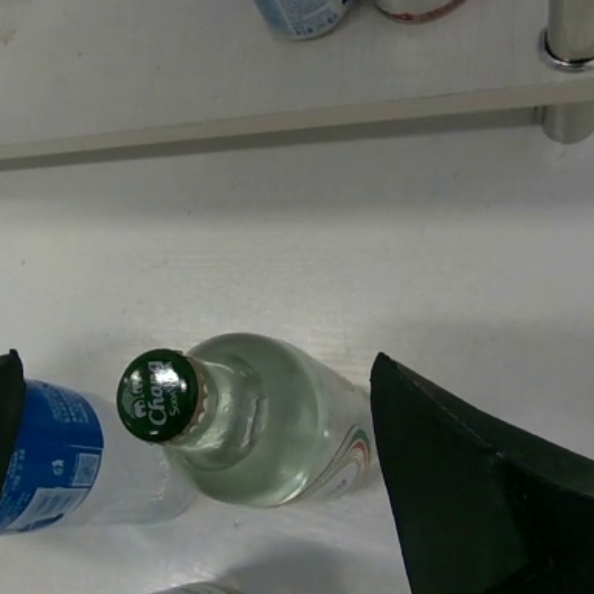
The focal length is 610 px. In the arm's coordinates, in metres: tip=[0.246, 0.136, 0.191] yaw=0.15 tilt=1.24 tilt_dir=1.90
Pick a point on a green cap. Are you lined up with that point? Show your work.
Green cap: pixel (160, 383)
Spot straight below the gripper: (292, 406)
Gap right in the image ≈ -0.021 m
Gap up in the image ≈ 0.002 m
Image right, in the arm's axes = (cos(yaw), sin(yaw)) = (cos(0.15), sin(0.15)) = (0.989, 0.149)
Image up, in the arm's axes = (-sin(yaw), cos(yaw)) = (-0.149, 0.989)
Move = gap right × image right + gap up × image up = -0.021 × (0.989, 0.149) + 0.002 × (-0.149, 0.989) = (-0.021, -0.001) m
Target = tip + move = (0.246, 0.136) + (-0.021, -0.001) = (0.225, 0.135) m
Length of the move = √((-0.021)² + (-0.001)²) = 0.021 m
Lined up (within 0.02 m)? 0.021 ≥ 0.02, so no
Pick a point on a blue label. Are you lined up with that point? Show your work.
Blue label: pixel (53, 470)
Spot straight below the gripper: (292, 406)
Gap right in the image ≈ -0.096 m
Gap up in the image ≈ -0.020 m
Image right, in the arm's axes = (cos(yaw), sin(yaw)) = (cos(0.15), sin(0.15)) = (0.989, 0.149)
Image up, in the arm's axes = (-sin(yaw), cos(yaw)) = (-0.149, 0.989)
Move = gap right × image right + gap up × image up = -0.096 × (0.989, 0.149) + (-0.020) × (-0.149, 0.989) = (-0.092, -0.034) m
Target = tip + move = (0.246, 0.136) + (-0.092, -0.034) = (0.154, 0.102) m
Length of the move = √((-0.092)² + (-0.034)²) = 0.098 m
Lined up (within 0.02 m)? 0.098 ≥ 0.02, so no
